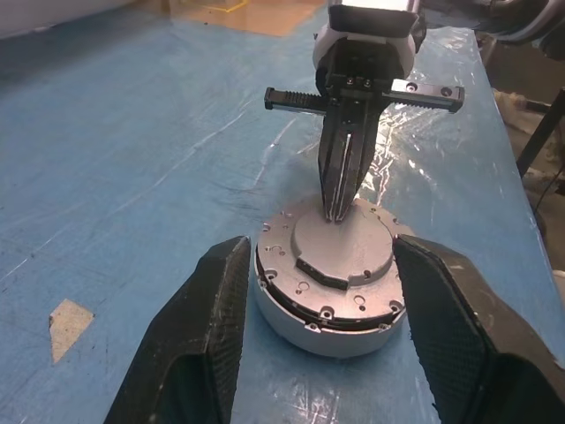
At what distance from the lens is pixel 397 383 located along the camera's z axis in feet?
0.573

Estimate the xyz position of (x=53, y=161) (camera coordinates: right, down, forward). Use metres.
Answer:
(-0.200, -0.047, 0.297)

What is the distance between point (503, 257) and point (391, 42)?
171 millimetres

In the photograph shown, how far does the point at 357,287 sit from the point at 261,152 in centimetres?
19.1

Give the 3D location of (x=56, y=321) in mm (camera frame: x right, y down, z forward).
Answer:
(-125, 59, 190)

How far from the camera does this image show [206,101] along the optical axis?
0.403 metres

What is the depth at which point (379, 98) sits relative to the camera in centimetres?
20.0

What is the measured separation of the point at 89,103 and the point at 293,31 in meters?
0.419

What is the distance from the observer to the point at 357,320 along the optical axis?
16.7 centimetres

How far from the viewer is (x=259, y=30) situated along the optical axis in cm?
63.5

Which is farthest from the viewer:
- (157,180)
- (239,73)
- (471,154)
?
(239,73)

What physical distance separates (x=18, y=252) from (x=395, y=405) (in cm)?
24.3

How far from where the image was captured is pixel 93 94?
396 millimetres

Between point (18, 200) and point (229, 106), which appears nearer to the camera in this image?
point (18, 200)

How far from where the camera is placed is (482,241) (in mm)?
259

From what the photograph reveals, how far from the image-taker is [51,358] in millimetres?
174

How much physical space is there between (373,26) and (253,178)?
6.17 inches

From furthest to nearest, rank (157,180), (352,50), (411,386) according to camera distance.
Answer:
(157,180), (352,50), (411,386)

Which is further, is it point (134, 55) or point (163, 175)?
point (134, 55)

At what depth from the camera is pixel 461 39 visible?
696 mm

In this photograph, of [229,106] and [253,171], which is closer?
[253,171]

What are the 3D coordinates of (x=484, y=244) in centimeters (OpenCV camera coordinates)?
(14.9, 2.2, 25.7)

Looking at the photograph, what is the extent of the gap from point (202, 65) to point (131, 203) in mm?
298
